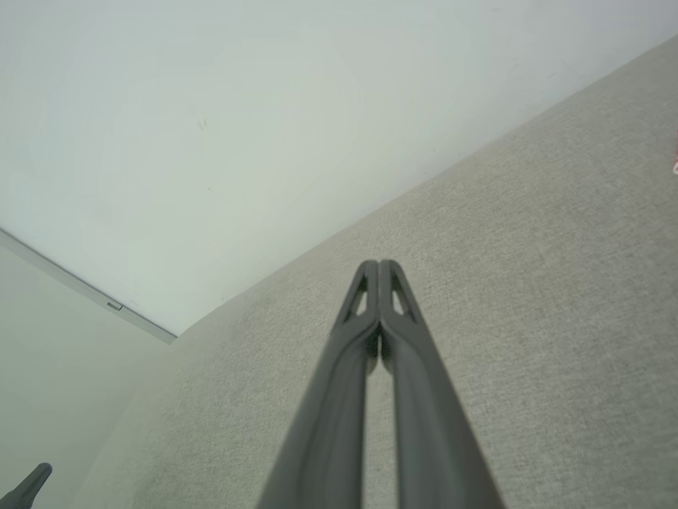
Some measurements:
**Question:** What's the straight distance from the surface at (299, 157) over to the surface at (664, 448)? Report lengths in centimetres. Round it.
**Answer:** 64 cm

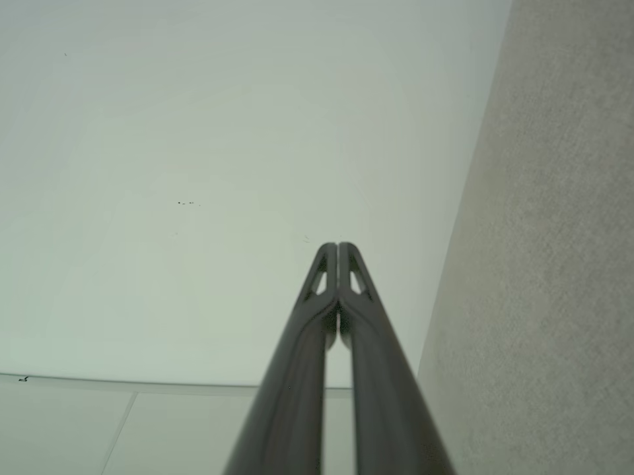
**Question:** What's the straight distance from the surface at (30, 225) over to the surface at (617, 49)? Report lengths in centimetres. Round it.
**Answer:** 98 cm

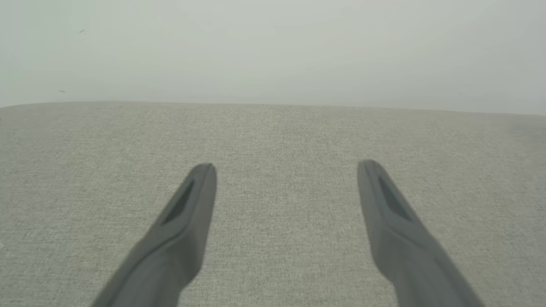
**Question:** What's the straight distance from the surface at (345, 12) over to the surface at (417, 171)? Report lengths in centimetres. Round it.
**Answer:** 36 cm

